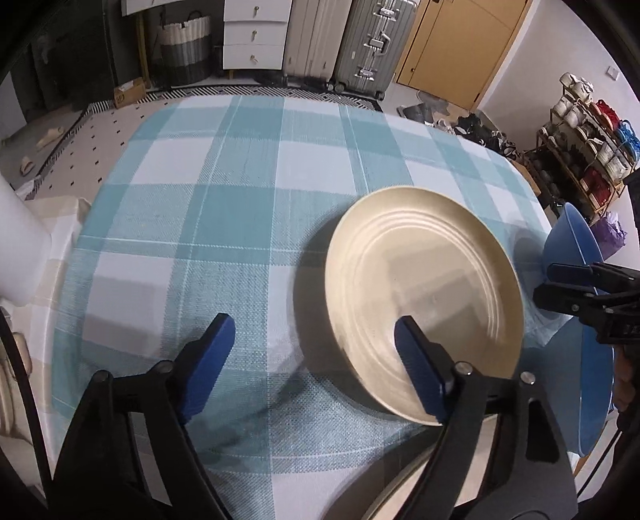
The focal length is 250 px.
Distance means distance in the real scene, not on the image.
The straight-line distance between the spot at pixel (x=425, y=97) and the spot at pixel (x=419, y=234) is 2584 mm.
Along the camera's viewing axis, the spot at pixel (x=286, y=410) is 143 mm out.
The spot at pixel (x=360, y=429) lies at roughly 142 mm from the camera.
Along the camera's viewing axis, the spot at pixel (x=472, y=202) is 294 mm out.
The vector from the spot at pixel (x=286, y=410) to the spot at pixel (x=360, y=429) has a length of 57 mm.
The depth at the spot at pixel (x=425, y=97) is 1985 mm.
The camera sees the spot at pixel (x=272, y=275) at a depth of 192 mm.
